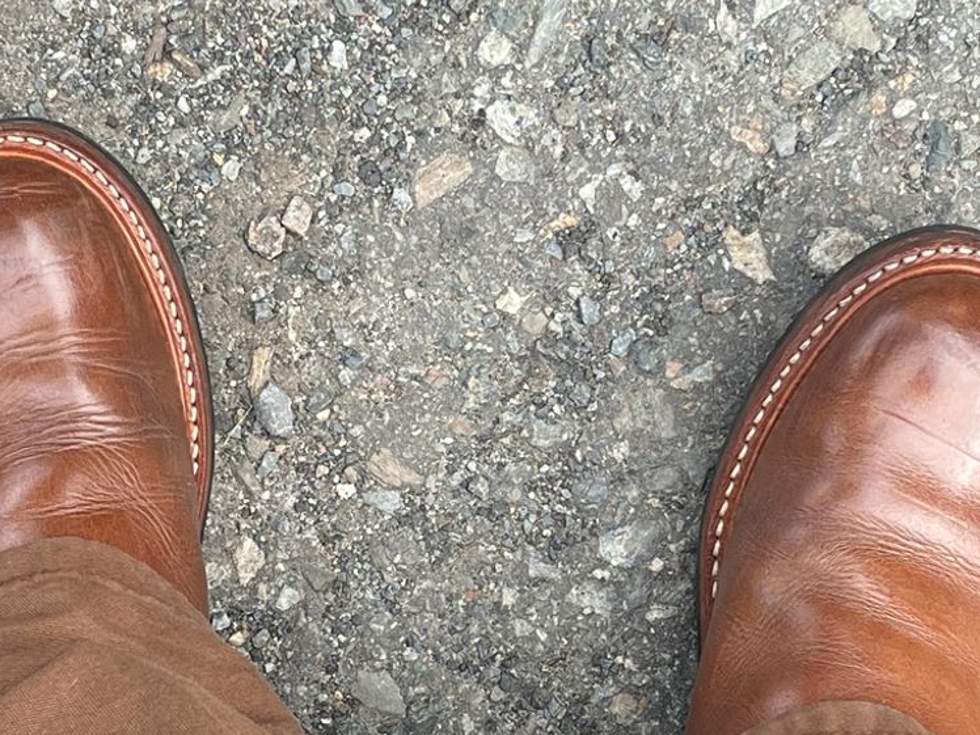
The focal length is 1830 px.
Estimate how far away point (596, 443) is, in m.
0.555
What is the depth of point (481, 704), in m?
0.561
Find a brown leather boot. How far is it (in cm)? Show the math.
Location: (903, 506)
Edge pixels: (856, 695), (974, 232)
Span in pixels = sqrt((974 - 856)^2 + (695 - 232)^2) = 478 px
Actual span: about 14.0 cm
Depth = focal length * actual span / span in pixels = 1830 * 14.0 / 478 = 53.6 cm
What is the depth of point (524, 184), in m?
0.548
